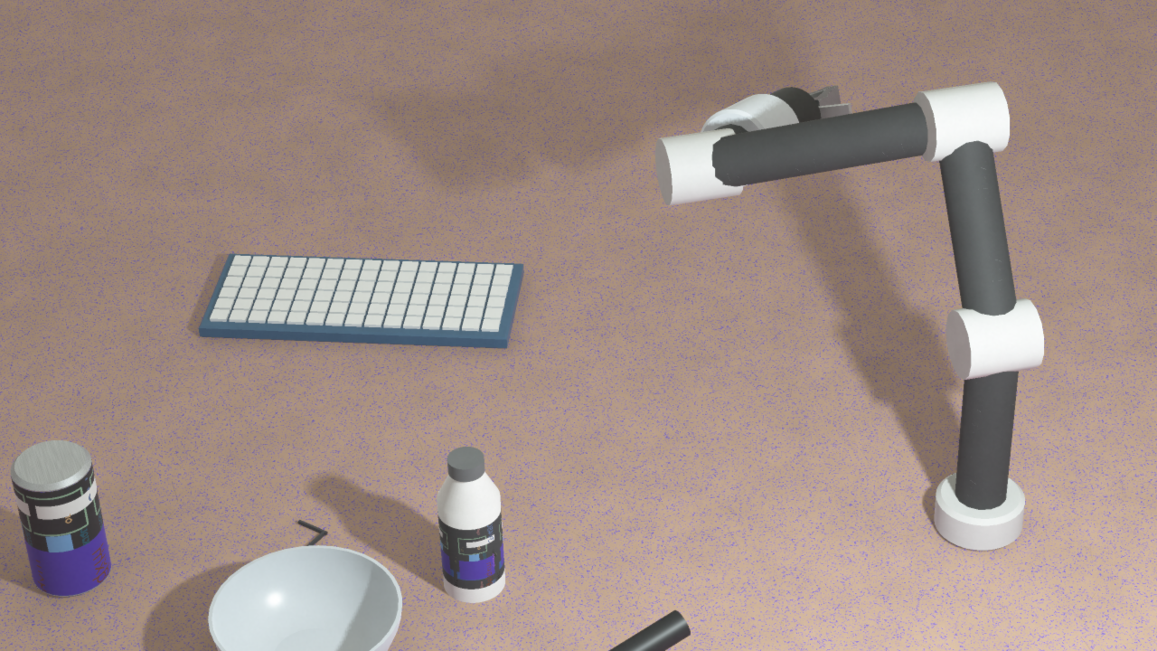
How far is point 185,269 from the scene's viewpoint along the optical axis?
237.4 centimetres

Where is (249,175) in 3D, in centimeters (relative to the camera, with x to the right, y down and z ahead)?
(-35.4, -16.1, 252.0)

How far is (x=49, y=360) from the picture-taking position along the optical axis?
88.69 inches

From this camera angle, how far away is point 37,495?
1.904m

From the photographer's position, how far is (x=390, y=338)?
225.2cm

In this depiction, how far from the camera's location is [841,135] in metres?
1.913

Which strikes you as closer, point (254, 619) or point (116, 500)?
point (254, 619)

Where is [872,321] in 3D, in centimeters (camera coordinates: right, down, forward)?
(28.4, -0.4, 226.5)

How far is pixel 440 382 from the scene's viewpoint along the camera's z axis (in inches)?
86.83

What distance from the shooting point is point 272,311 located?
2279 mm

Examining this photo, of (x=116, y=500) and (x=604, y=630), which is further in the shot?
(x=116, y=500)

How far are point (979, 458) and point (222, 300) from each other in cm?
77.8

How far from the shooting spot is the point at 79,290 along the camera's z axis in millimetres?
2349

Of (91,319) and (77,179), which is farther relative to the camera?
(77,179)

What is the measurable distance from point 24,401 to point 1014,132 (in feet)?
3.574

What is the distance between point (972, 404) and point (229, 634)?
0.632 metres

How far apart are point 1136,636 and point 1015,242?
1.907 feet

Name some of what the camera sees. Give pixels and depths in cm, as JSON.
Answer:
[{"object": "can", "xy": [61, 518], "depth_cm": 191.9}]
